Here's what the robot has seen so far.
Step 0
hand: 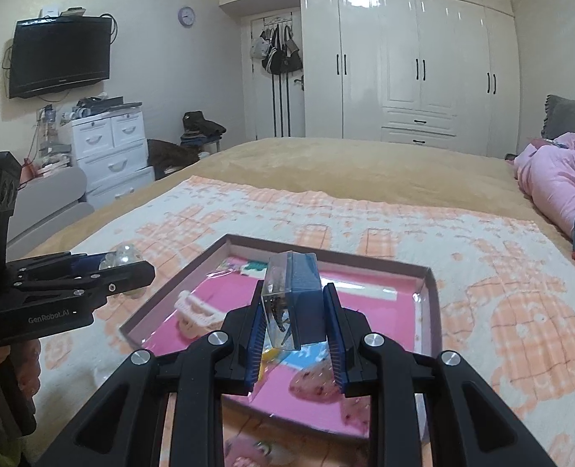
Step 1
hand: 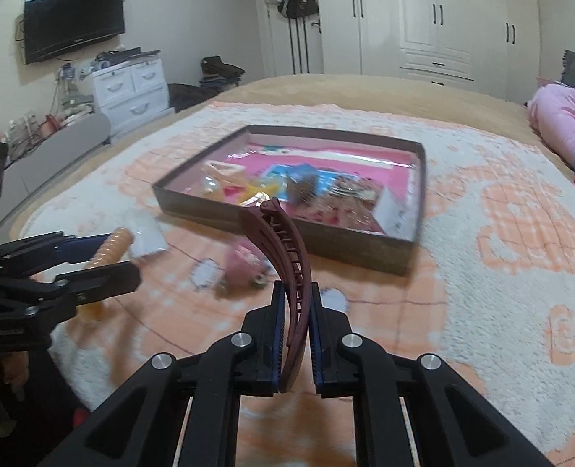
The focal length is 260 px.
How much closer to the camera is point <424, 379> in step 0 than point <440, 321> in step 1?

3.7 inches

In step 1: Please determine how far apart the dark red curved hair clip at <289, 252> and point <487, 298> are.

6.7 inches

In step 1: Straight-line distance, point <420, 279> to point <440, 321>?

1.7 inches

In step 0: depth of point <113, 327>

10.3 inches

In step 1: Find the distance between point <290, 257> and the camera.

4.8 inches

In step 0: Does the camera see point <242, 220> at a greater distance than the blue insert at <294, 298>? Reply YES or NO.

YES

